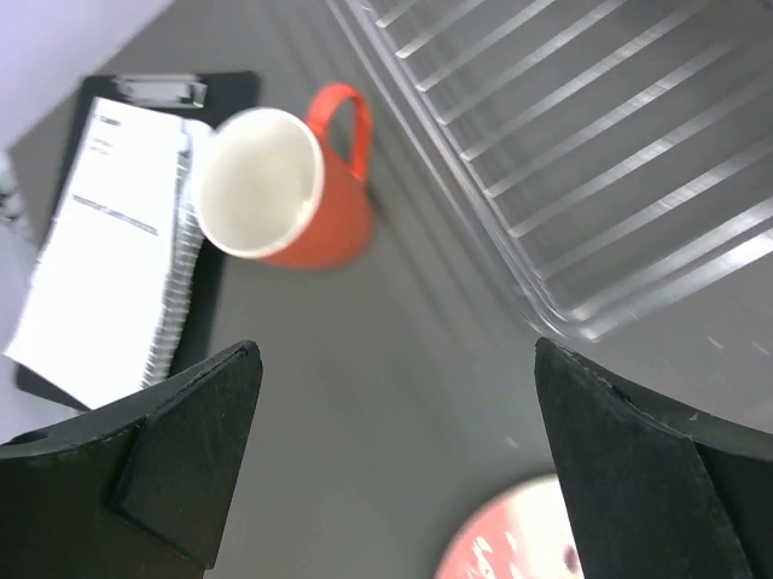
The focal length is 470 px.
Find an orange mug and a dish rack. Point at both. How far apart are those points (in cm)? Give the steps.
Orange mug: at (278, 199), depth ≈ 32.9 cm
Dish rack: at (594, 133), depth ≈ 29.8 cm
Difference across the image ≈ 21.1 cm
Depth difference = 32.9 - 29.8 = 3.1 cm
Total distance = sqrt(difference across the image^2 + depth difference^2) = sqrt(21.1^2 + 3.1^2) = 21.3 cm
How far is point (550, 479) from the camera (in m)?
0.28
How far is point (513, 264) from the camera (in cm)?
30.5
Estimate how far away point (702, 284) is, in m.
0.27
